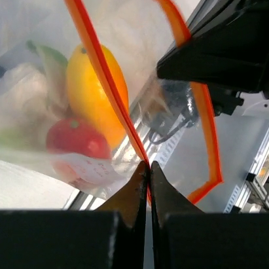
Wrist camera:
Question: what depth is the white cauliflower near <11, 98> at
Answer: Around 32.0 cm.

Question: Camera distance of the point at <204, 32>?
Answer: Around 17.2 cm.

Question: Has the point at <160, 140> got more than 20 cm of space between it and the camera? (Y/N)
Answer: Y.

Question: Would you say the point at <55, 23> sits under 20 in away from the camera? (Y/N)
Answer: Y.

